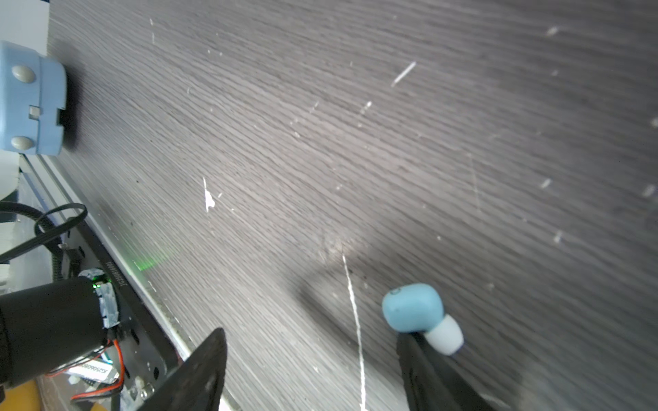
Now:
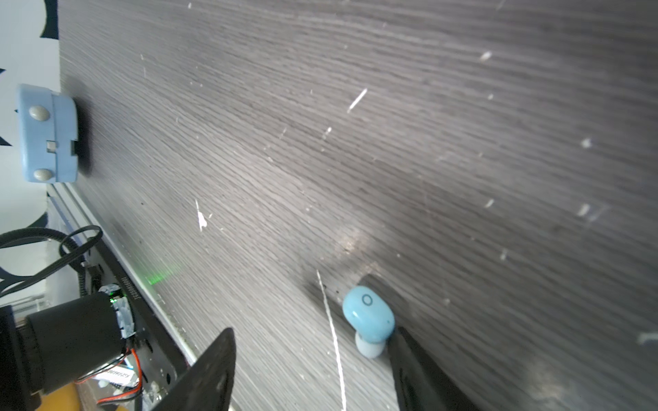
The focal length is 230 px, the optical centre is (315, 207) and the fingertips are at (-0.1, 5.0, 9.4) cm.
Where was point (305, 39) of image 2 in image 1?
[348, 8]
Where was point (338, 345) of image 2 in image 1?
[361, 334]
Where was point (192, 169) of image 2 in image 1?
[202, 144]
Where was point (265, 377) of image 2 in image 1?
[271, 371]
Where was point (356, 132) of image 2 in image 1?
[400, 107]
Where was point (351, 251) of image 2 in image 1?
[383, 234]
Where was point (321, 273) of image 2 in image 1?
[347, 257]
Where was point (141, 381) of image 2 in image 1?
[122, 377]
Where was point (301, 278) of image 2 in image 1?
[323, 263]
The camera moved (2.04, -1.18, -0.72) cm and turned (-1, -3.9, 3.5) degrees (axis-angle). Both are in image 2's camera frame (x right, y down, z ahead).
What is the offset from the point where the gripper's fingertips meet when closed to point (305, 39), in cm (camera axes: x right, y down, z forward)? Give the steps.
In image 1: (348, 8)
Lens distortion: small
Without the rotation = (348, 8) rotated by (1, 3.9, -3.5) degrees = (352, -3)
Shift in x = 352 - 305 = 47 px
Pixels from centre = 352 - 315 = 37 px
Depth = (focal length × move right - pixels from centre × move ahead) / shift = (230 × 2.04 - 37 × (-0.72)) / 47 = (469.2 - (-26.64)) / 47 = 495.84 / 47 = 10.5 cm
Right of the camera ≈ -0.4 cm
Down from the camera ≈ -7.2 cm
Offset = (right, down, depth) - fingertips = (-0.4, -7.2, 10.5) - (-0.1, 5.0, 9.4) = (-0.3, -12.2, 1.1) cm
Between the fingers? no
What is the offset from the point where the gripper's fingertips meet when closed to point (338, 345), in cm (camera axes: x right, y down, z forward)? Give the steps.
In image 1: (361, 334)
Lens distortion: small
Without the rotation = (361, 334) rotated by (1, 3.9, -3.5) degrees = (385, 327)
Shift in x = 385 - 338 = 47 px
Pixels from centre = 385 - 315 = 70 px
Depth = (focal length × move right - pixels from centre × move ahead) / shift = (230 × 2.04 - 70 × (-0.72)) / 47 = (469.2 - (-50.4)) / 47 = 519.6 / 47 = 11.1 cm
Right of the camera ≈ 1.1 cm
Down from the camera ≈ 6.3 cm
Offset = (right, down, depth) - fingertips = (1.1, 6.3, 11.1) - (-0.1, 5.0, 9.4) = (1.2, 1.3, 1.7) cm
Between the fingers? maybe
